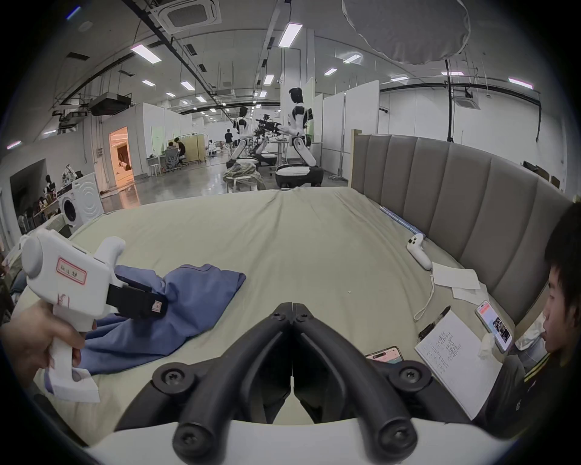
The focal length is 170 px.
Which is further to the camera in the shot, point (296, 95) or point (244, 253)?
point (296, 95)

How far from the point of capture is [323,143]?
3.824m

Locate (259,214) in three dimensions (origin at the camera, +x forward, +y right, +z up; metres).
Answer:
(0.673, -0.124, 0.074)

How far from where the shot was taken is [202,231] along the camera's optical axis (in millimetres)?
552

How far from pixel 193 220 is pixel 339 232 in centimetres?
56.3

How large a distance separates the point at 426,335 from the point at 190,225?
769 millimetres

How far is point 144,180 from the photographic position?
4.722 metres

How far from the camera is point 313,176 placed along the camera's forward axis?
243.1 centimetres

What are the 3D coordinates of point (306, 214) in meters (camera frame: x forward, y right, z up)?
(0.675, 0.064, 0.073)

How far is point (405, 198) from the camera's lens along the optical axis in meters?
0.609

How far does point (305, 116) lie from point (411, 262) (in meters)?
2.354

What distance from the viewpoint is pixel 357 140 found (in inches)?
35.20

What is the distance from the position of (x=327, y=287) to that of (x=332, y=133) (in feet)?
12.484

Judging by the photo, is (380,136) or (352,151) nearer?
(380,136)

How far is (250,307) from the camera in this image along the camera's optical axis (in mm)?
303

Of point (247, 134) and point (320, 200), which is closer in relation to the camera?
point (320, 200)

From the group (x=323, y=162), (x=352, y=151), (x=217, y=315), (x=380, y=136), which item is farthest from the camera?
(x=323, y=162)

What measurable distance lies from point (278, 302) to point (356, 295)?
0.162 metres

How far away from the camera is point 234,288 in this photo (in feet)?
1.067

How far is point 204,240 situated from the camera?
1.638 feet

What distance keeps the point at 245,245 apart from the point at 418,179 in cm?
66.5

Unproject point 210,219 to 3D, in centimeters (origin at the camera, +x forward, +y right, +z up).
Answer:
(63.9, -31.7, 5.5)

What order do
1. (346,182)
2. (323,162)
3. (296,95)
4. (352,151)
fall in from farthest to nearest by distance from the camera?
(323,162) → (346,182) → (296,95) → (352,151)
